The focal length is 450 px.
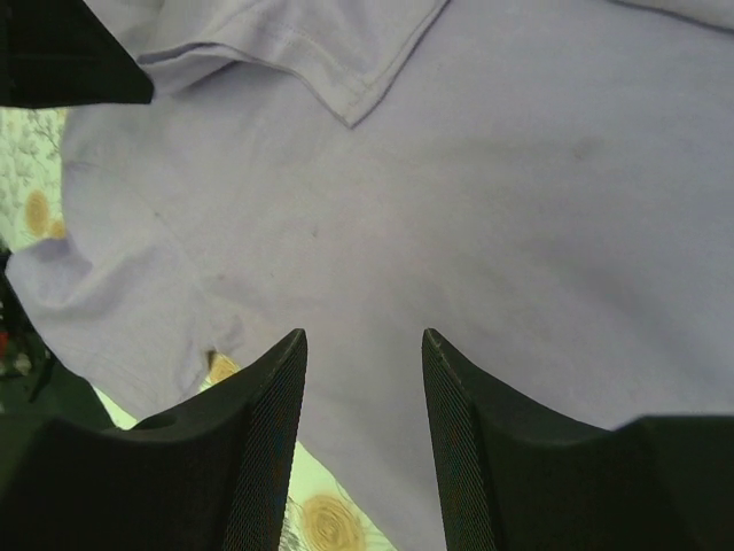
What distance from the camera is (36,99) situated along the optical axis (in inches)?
8.37

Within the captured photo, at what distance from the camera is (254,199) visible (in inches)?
10.27

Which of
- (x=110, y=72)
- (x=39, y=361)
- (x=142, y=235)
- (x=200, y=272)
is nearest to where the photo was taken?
(x=110, y=72)

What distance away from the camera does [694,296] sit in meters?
0.161

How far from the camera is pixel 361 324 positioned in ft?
0.751

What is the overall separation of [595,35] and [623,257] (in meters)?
0.087

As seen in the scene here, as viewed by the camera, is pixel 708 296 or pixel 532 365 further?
pixel 532 365

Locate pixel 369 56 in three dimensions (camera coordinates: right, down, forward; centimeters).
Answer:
(0.1, -11.0, 22.0)

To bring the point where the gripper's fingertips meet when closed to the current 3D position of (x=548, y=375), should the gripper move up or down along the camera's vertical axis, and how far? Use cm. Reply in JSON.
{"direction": "down", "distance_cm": 2.0}

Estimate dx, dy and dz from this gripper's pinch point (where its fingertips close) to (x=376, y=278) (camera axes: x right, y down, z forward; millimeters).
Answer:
(6, -20, 74)

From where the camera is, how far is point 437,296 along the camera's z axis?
209mm

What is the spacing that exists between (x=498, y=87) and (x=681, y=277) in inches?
4.09

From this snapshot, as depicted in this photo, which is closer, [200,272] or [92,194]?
[200,272]

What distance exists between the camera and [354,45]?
0.224 m

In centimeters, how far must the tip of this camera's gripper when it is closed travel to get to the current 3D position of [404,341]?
7.2

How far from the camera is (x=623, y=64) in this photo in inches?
6.61

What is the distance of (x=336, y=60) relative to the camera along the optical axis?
0.752 ft

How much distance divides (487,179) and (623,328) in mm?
81

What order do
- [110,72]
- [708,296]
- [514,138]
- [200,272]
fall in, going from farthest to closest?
[200,272] > [110,72] > [514,138] > [708,296]

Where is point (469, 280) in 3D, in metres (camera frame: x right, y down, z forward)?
(0.045, 0.000, 0.201)

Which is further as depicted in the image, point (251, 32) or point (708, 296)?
point (251, 32)

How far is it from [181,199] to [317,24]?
0.137 metres

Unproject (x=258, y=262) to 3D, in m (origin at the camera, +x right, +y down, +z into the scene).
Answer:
(-0.063, -0.011, 0.260)

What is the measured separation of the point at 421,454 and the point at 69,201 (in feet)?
1.073

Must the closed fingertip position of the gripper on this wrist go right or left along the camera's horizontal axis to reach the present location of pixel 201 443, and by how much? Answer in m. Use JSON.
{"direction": "left", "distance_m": 0.020}

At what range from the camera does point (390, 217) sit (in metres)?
0.218

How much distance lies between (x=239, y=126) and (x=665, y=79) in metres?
0.212
